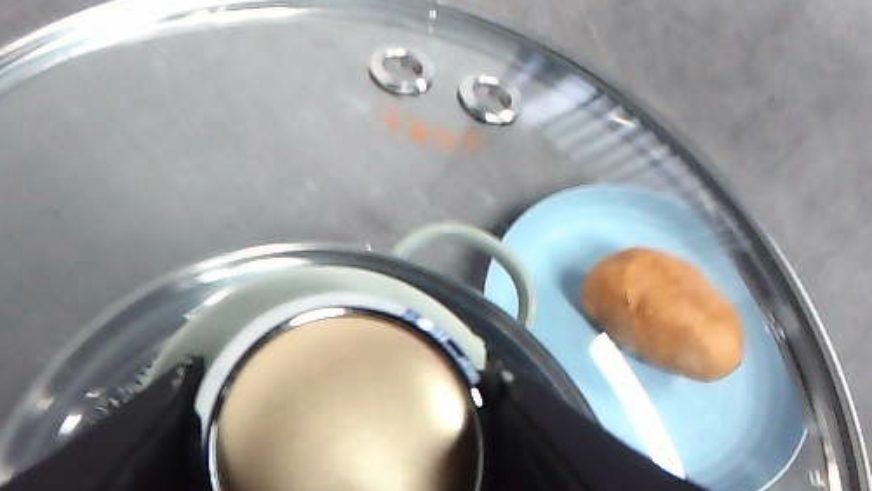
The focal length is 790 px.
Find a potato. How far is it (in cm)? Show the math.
Position in the image: (651, 298)
Opposite edges: (641, 357), (694, 267)
Span in the image = sqrt((694 - 641)^2 + (357 - 267)^2) = 104 px
Physical span: about 6.0 cm
Depth = focal length * physical span / span in the image = 790 * 6.0 / 104 = 45.6 cm
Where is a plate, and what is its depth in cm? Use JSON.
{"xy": [730, 436], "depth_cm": 45.9}
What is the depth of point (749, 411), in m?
0.467
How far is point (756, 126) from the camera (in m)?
0.576
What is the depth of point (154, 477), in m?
0.098
